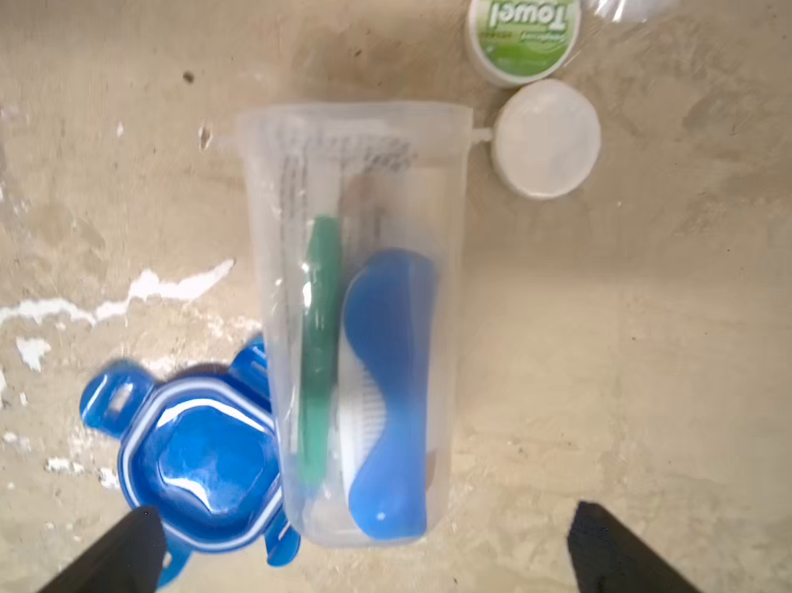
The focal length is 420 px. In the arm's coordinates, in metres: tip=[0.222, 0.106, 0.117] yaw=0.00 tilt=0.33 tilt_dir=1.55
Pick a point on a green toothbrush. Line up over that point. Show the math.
Green toothbrush: at (315, 398)
Going straight down, the gripper lands at: (367, 437)
Gap right in the image ≈ -0.017 m
Gap up in the image ≈ 0.011 m
Image right, in the arm's axes = (cos(yaw), sin(yaw)) = (cos(0.00), sin(0.00)) = (1.000, 0.000)
Image up, in the arm's axes = (-sin(yaw), cos(yaw)) = (0.000, 1.000)
Move = gap right × image right + gap up × image up = -0.017 × (1.000, 0.000) + 0.011 × (0.000, 1.000) = (-0.017, 0.011) m
Goal = tip + move = (0.222, 0.106) + (-0.017, 0.011) = (0.205, 0.117) m
Distance to move = √((-0.017)² + 0.011²) = 0.02025 m
Lined up before moving (within 0.02 m)? 0.02025 ≥ 0.02, so no
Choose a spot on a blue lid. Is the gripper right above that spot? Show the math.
Blue lid: at (195, 427)
Going straight down, the gripper lands at: (367, 437)
Gap right in the image ≈ -0.085 m
Gap up in the image ≈ -0.029 m (as if seen from straight overhead; perspective puts the point's pixel above the landing spot)
Image right, in the arm's axes = (cos(yaw), sin(yaw)) = (cos(0.00), sin(0.00)) = (1.000, 0.000)
Image up, in the arm's axes = (-sin(yaw), cos(yaw)) = (0.000, 1.000)
Move = gap right × image right + gap up × image up = -0.085 × (1.000, 0.000) + (-0.029) × (0.000, 1.000) = (-0.085, -0.029) m
Goal = tip + move = (0.222, 0.106) + (-0.085, -0.029) = (0.137, 0.077) m
Distance to move = √((-0.085)² + (-0.029)²) = 0.090 m
Lined up (within 0.02 m)? 0.090 ≥ 0.02, so no
